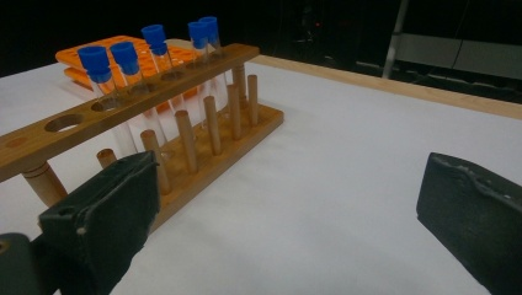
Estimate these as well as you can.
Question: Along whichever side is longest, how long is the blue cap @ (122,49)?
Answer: 22 mm

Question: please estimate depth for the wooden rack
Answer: 252 mm

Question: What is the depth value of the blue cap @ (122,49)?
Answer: 178 mm

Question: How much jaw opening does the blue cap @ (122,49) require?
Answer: 15 mm

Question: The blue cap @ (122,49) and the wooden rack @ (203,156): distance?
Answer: 112 mm

